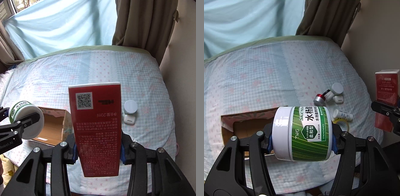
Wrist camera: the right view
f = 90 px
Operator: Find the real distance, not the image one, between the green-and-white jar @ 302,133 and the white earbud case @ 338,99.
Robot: approx. 0.471 metres
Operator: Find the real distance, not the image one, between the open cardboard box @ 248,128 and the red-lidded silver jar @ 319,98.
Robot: approx. 0.376 metres
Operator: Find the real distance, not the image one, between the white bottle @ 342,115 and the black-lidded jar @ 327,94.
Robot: approx. 0.136 metres
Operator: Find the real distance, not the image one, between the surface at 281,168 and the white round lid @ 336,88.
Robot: approx. 0.503 metres
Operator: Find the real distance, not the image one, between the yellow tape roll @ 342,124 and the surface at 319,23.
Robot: approx. 0.799 metres
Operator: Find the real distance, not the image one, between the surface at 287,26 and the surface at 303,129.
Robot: approx. 1.019 metres
